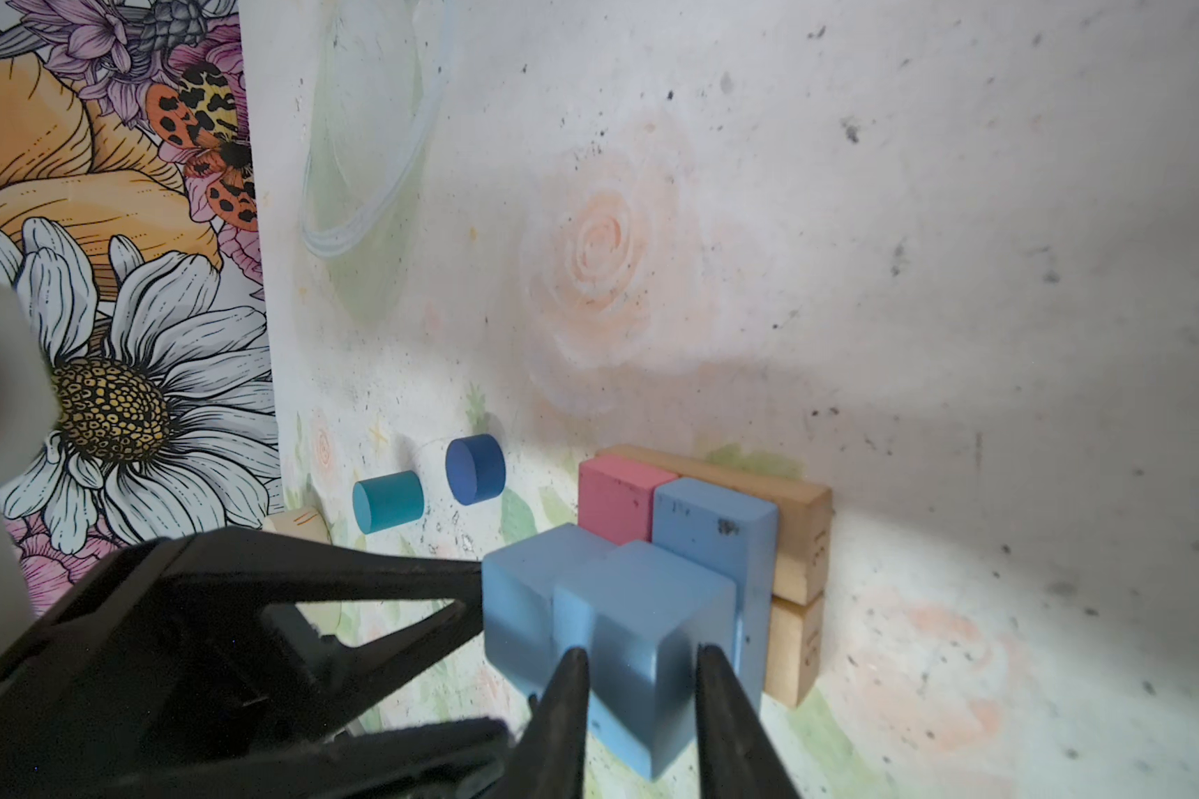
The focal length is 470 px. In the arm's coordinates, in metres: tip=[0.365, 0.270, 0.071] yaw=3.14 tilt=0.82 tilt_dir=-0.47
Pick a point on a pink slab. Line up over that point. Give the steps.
Pink slab: pixel (619, 483)
Going straight down, the gripper lands at: (635, 674)
Error right in the image: about -0.030 m
Error up in the image: about 0.025 m
Image right, in the arm's axes = (cos(yaw), sin(yaw)) = (cos(3.14), sin(3.14)) = (-1.000, 0.002)
Image up, in the arm's axes = (-sin(yaw), cos(yaw)) = (-0.002, -1.000)
Move = error right * image right + error up * image up = -0.030 * (-1.000, 0.002) + 0.025 * (-0.002, -1.000) = (0.030, -0.025) m
Goal = tip + move = (0.365, 0.270) + (0.030, -0.025) = (0.395, 0.245) m
Distance to move = sqrt(0.030^2 + (-0.025)^2) = 0.039 m
Lined up already (within 0.02 m)? 0.039 >= 0.02, so no
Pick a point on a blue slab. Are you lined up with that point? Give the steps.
Blue slab: pixel (642, 605)
Going straight down, the gripper lands at: (635, 674)
Error right in the image: about -0.001 m
Error up in the image: about 0.011 m
Image right, in the arm's axes = (cos(yaw), sin(yaw)) = (cos(3.14), sin(3.14)) = (-1.000, 0.002)
Image up, in the arm's axes = (-sin(yaw), cos(yaw)) = (-0.002, -1.000)
Move = error right * image right + error up * image up = -0.001 * (-1.000, 0.002) + 0.011 * (-0.002, -1.000) = (0.001, -0.011) m
Goal = tip + move = (0.365, 0.270) + (0.001, -0.011) = (0.366, 0.259) m
Distance to move = sqrt(0.001^2 + (-0.011)^2) = 0.011 m
Lined up (within 0.02 m)? 0.011 < 0.02, so yes
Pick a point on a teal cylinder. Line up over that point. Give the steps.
Teal cylinder: pixel (386, 498)
Going straight down, the gripper lands at: (635, 674)
Error right in the image: about -0.229 m
Error up in the image: about -0.022 m (measured in the arm's xy plane; from this camera angle, the point appears above the landing spot)
Image right, in the arm's axes = (cos(yaw), sin(yaw)) = (cos(3.14), sin(3.14)) = (-1.000, 0.002)
Image up, in the arm's axes = (-sin(yaw), cos(yaw)) = (-0.002, -1.000)
Move = error right * image right + error up * image up = -0.229 * (-1.000, 0.002) + (-0.022) * (-0.002, -1.000) = (0.229, 0.022) m
Goal = tip + move = (0.365, 0.270) + (0.229, 0.022) = (0.594, 0.292) m
Distance to move = sqrt(0.229^2 + 0.022^2) = 0.230 m
Lined up already (within 0.02 m)? 0.230 >= 0.02, so no
